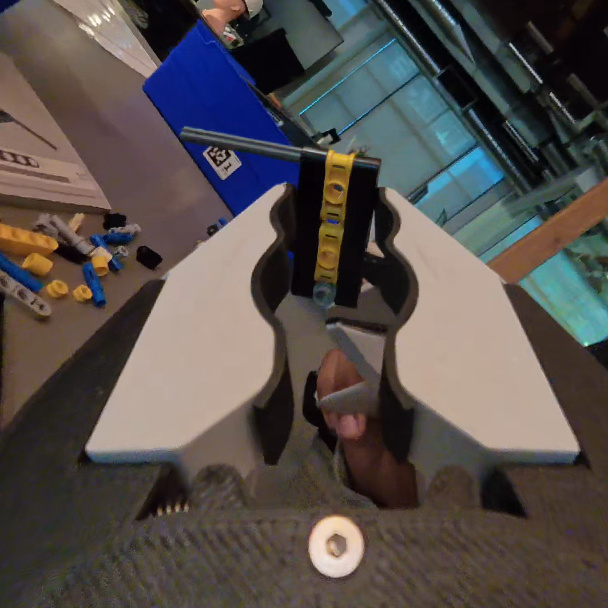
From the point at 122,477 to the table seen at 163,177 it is 38.4 cm.
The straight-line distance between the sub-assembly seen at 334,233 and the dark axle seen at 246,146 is 4.0 cm.
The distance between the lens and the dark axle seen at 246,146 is 14.5 cm.
